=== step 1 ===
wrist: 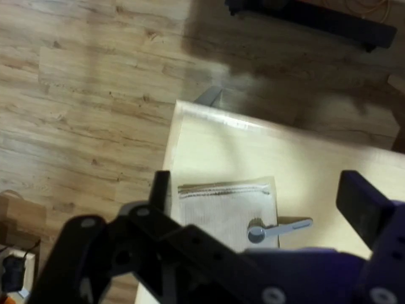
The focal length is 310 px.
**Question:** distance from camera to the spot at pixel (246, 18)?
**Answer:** approximately 4.5 feet

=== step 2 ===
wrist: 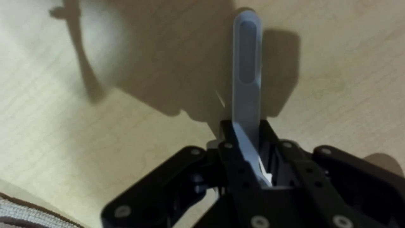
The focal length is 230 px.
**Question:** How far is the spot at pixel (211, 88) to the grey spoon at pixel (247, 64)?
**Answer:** approximately 0.1 feet

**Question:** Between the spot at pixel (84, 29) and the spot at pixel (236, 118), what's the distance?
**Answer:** approximately 0.4 feet

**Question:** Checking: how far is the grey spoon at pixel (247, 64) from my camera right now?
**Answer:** approximately 0.5 feet

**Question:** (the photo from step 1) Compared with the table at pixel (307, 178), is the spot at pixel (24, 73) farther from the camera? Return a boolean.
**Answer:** true

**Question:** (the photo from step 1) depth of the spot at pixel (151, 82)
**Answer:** approximately 4.9 feet

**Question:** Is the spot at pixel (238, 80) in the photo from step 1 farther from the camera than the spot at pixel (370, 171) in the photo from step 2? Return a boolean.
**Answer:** true

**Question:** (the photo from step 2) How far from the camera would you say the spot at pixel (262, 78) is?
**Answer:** approximately 0.6 feet

